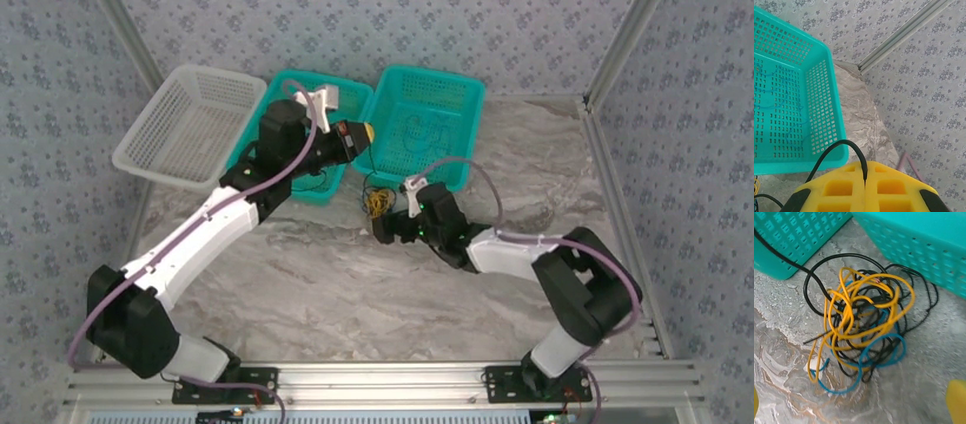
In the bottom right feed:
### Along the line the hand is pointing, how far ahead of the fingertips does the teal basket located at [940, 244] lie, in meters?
0.012 meters

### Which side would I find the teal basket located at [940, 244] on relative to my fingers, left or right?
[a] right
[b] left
a

